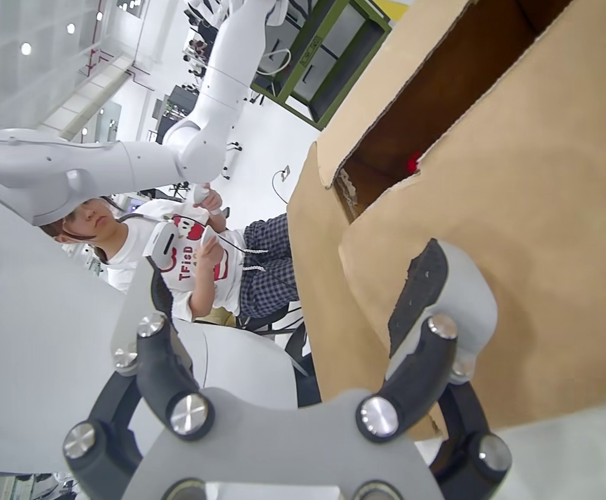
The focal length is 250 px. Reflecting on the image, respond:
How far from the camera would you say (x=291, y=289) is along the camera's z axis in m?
0.867

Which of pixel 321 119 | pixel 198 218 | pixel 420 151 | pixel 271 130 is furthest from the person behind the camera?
pixel 271 130

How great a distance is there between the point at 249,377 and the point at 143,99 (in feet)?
20.752

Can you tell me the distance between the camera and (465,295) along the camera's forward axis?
0.078m

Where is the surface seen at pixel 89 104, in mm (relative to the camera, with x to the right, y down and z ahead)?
(-4058, -2757, 4352)

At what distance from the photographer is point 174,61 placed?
187.09 inches

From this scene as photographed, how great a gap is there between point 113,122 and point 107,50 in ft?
5.162

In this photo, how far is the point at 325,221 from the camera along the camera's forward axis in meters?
0.256

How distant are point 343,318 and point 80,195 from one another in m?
0.449

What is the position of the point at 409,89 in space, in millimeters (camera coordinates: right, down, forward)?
(114, -173, 265)

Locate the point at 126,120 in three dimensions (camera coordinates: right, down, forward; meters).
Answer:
(-3.605, -2.621, 4.784)

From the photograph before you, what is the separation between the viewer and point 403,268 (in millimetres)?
141

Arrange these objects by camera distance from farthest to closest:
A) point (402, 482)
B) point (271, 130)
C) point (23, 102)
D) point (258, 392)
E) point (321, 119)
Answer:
1. point (23, 102)
2. point (271, 130)
3. point (321, 119)
4. point (258, 392)
5. point (402, 482)

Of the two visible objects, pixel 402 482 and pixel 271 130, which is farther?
pixel 271 130

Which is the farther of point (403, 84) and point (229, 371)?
point (229, 371)

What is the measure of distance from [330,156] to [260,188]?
2.413m

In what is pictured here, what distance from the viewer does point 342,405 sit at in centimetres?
6.1

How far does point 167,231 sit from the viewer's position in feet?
2.638

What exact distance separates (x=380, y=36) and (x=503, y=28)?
146.0 cm

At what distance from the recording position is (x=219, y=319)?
1057 millimetres

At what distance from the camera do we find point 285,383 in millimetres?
438

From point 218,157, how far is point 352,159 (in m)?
0.322

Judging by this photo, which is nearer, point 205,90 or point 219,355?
point 219,355
